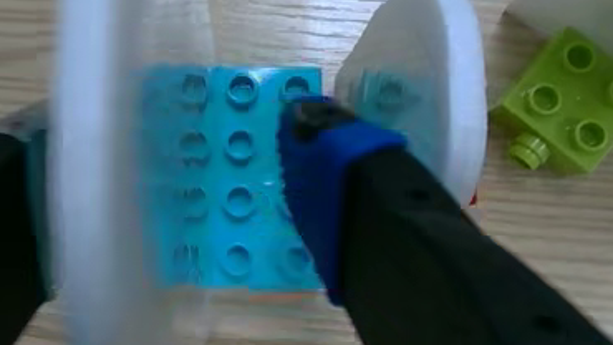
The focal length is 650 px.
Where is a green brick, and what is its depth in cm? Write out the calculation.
Location: (572, 95)
Edges: (523, 167), (608, 56)
Apparent span = √((608 − 523)² + (167 − 56)²) = 140 px
Actual span ≈ 4.1 cm
Depth = focal length × actual span ÷ apparent span = 650 × 4.1 ÷ 140 = 19.0 cm
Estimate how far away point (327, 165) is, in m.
0.089
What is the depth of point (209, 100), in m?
0.131
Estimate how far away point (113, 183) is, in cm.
8.4
